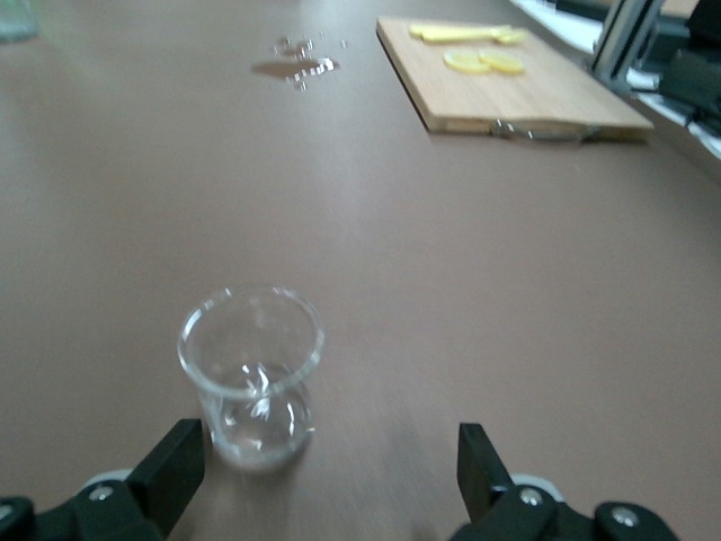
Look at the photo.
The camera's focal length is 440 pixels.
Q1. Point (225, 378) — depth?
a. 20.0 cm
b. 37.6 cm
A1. a

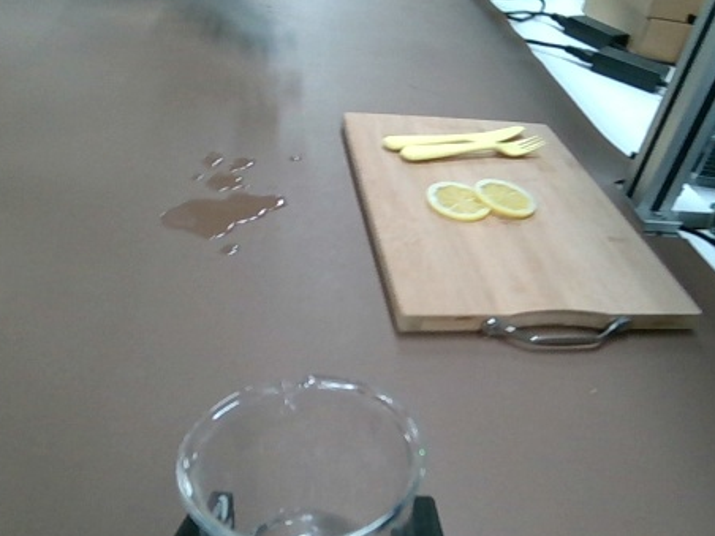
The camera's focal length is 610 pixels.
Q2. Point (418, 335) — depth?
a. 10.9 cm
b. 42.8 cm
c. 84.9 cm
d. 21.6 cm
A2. b

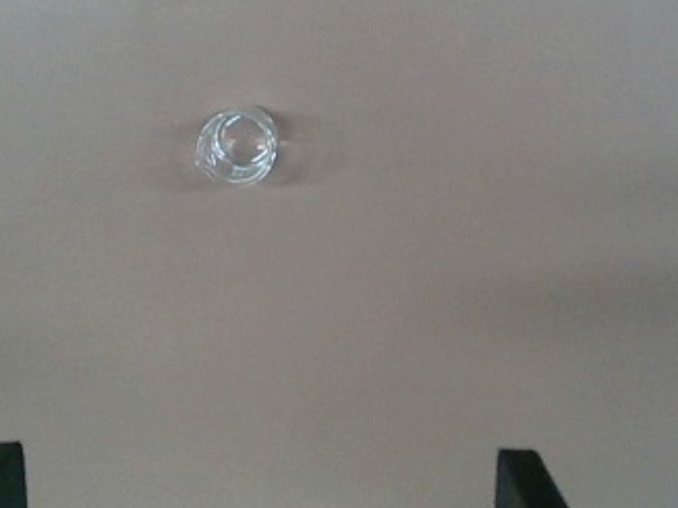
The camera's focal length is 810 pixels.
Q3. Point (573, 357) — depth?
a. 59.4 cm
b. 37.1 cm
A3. a

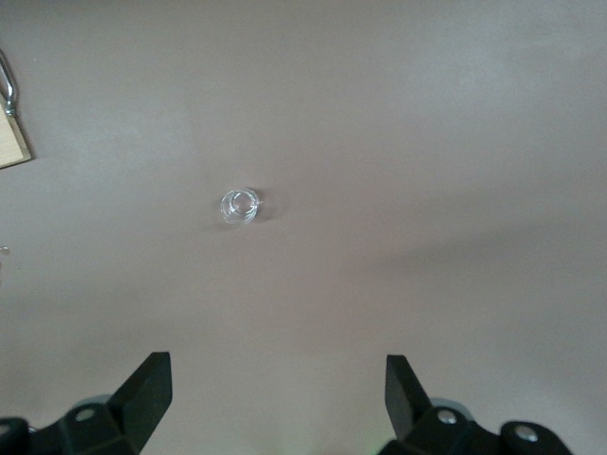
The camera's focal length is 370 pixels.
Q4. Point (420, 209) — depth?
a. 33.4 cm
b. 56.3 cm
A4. b

